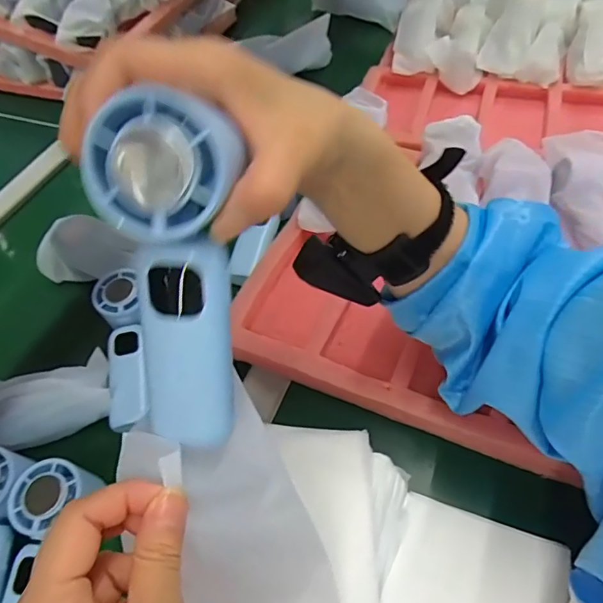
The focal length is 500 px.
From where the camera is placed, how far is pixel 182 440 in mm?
233

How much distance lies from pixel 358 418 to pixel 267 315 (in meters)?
0.135

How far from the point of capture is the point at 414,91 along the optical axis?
2.312ft

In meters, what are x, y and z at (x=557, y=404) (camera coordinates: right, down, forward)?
(0.147, 0.059, 0.284)

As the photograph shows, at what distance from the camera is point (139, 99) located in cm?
17.4

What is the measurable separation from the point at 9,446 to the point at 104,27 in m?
0.556

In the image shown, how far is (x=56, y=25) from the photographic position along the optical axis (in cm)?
67.3

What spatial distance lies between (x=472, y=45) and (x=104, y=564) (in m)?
0.724

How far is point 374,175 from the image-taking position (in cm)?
27.1

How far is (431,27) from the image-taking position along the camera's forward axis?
73.5cm

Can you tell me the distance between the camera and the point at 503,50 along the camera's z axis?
67.8 cm

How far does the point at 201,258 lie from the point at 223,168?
0.134 ft

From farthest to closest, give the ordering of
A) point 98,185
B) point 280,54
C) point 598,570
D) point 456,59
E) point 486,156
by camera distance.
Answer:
point 280,54 > point 456,59 > point 486,156 > point 598,570 > point 98,185

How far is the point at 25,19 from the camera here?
0.675 metres

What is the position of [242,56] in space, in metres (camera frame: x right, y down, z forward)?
(-0.026, -0.107, 0.216)

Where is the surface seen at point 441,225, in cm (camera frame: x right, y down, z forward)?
(9.0, -4.9, 32.0)

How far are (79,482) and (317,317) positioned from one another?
246mm

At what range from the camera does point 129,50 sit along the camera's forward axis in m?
0.195

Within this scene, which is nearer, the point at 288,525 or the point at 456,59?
the point at 288,525

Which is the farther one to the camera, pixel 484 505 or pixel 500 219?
pixel 484 505

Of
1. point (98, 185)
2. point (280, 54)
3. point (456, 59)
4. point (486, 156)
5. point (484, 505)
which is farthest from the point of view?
point (280, 54)

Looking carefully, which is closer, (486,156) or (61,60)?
(486,156)

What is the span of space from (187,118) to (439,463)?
1.123 feet
